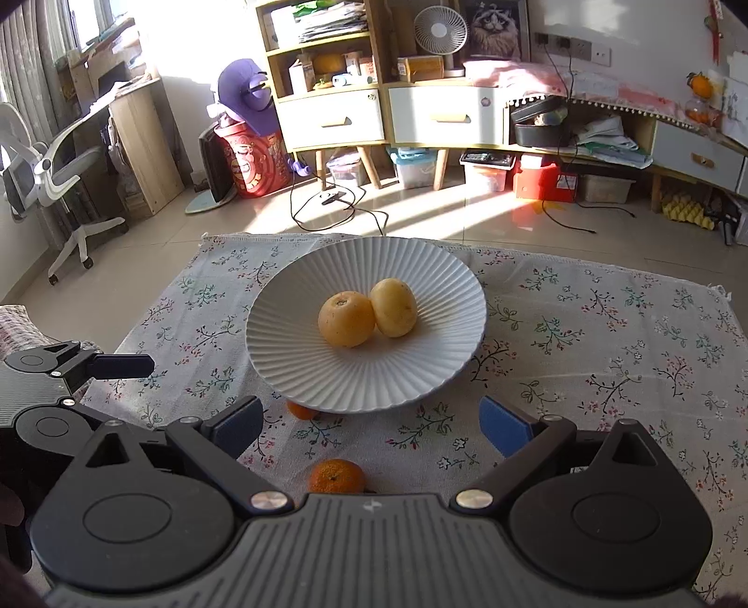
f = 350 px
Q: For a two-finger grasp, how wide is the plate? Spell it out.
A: Twenty-one centimetres.
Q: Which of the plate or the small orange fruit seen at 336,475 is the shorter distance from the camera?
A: The small orange fruit.
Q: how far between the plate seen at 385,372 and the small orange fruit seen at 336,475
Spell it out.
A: Ten centimetres.
